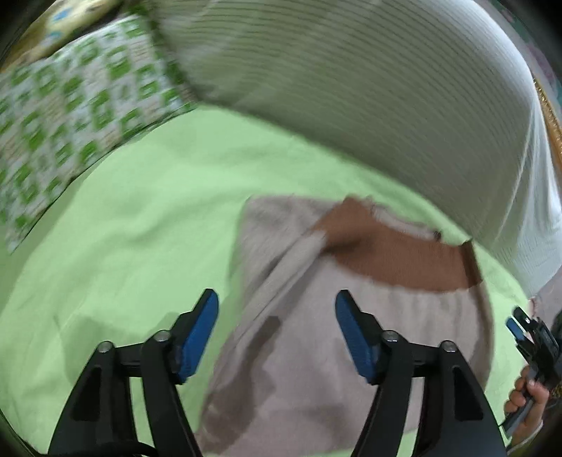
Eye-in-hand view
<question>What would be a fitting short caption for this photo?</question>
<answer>Robot gripper over folded clothing</answer>
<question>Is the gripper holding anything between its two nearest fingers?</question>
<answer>No, they're empty</answer>
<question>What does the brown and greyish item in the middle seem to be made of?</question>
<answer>It seems to be made of soft fabric.</answer>
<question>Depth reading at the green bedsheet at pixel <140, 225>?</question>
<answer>183 mm</answer>
